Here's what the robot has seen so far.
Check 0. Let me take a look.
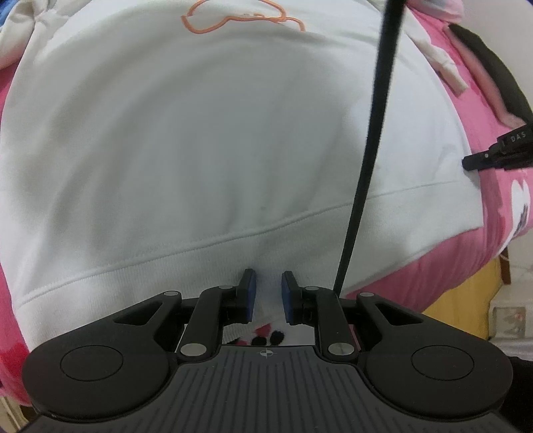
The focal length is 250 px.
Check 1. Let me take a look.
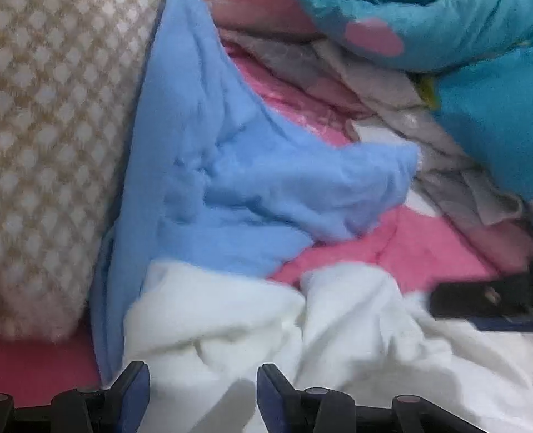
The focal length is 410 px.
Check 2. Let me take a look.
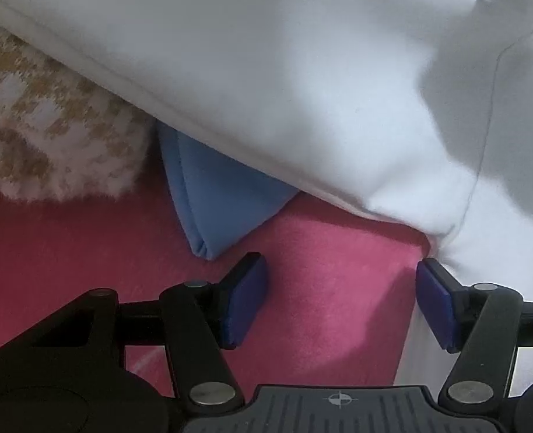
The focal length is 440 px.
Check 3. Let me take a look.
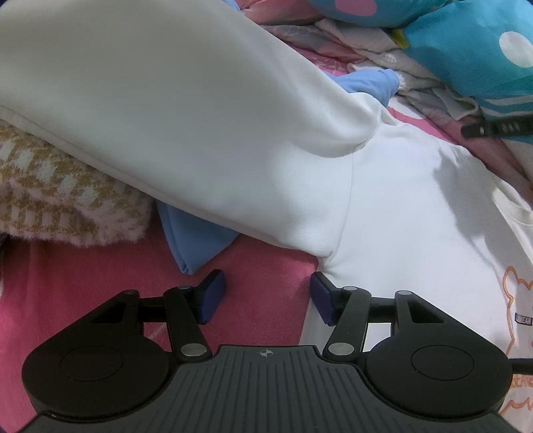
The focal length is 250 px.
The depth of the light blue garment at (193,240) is 14.4cm.
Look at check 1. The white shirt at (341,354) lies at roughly 21.9cm from the camera.
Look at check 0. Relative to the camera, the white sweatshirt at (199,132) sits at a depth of 18.6cm.
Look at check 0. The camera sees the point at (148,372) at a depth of 5.1cm.
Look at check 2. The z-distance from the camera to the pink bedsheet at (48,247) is 15.7cm.
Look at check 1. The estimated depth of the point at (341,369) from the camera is 21.6cm.
